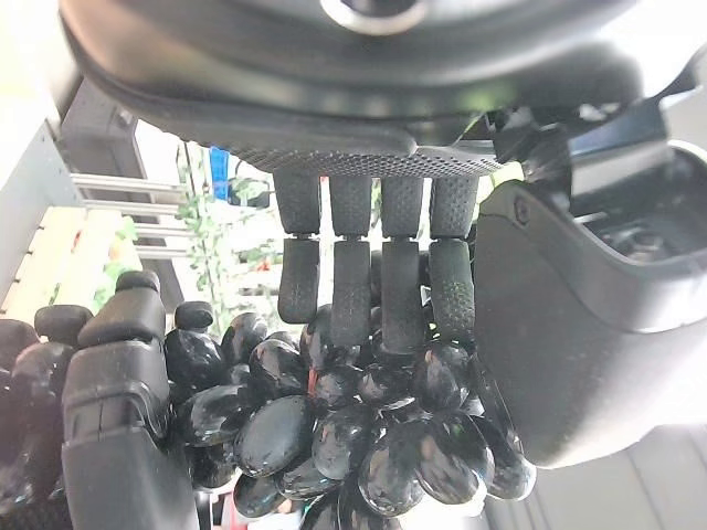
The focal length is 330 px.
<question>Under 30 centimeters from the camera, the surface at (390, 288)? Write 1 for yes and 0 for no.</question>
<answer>1</answer>
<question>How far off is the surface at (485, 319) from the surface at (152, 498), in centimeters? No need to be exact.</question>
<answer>My estimate is 10 centimeters.</answer>
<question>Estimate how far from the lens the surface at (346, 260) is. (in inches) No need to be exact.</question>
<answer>About 5 inches from the camera.</answer>
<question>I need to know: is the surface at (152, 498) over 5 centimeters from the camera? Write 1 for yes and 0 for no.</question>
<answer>1</answer>
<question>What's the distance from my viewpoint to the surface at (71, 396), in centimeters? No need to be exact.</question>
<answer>Somewhere near 9 centimeters.</answer>
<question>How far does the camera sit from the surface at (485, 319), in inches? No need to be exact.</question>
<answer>The camera is 3 inches from the surface at (485, 319).</answer>
